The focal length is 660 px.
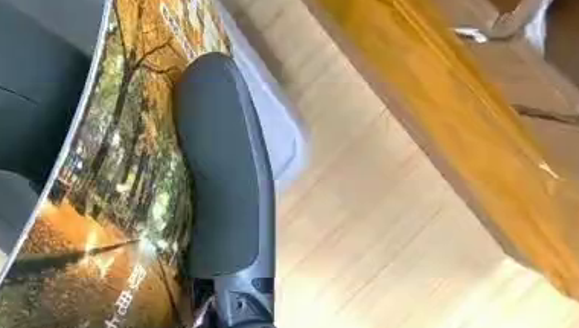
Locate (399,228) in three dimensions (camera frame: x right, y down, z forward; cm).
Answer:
(4.0, 2.4, 25.2)

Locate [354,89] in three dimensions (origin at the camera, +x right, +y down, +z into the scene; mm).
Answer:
(21, -25, 231)

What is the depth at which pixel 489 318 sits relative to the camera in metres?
0.283

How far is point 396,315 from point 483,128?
10.4 cm

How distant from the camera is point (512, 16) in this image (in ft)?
0.482

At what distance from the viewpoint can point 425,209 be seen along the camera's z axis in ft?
0.836

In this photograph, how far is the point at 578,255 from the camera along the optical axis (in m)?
0.206

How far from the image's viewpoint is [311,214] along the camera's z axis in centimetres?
23.5

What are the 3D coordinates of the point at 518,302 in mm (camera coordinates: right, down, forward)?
(95, 59, 287)

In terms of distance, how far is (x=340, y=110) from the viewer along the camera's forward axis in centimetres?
23.0

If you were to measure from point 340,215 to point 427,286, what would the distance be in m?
0.052

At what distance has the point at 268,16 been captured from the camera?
0.698ft

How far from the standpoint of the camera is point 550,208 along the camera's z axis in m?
0.194

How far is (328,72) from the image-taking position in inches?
8.85
